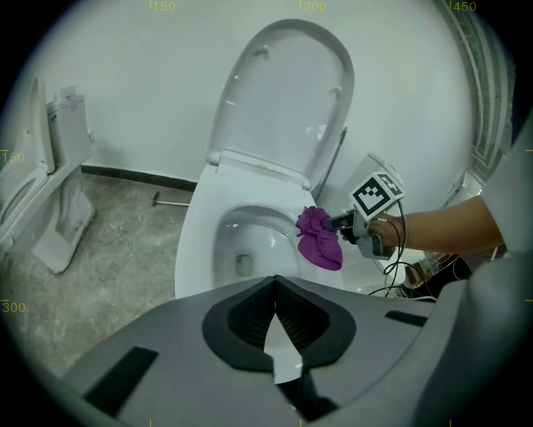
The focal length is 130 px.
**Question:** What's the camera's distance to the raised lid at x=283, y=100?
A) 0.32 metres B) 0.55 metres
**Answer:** A

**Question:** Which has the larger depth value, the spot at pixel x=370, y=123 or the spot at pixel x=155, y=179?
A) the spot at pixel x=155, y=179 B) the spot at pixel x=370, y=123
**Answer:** A

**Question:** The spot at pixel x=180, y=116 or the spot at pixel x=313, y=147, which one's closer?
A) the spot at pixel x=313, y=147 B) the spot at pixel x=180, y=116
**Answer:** A

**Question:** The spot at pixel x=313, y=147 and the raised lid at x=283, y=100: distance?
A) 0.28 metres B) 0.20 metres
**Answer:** B

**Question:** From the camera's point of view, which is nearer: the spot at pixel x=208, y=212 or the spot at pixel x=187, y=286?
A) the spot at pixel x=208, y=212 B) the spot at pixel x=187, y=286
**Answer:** B

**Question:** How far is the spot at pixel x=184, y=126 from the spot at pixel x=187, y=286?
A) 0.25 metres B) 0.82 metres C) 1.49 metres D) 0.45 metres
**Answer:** B

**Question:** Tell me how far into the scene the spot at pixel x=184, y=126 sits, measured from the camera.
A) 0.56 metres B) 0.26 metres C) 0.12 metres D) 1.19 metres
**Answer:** A

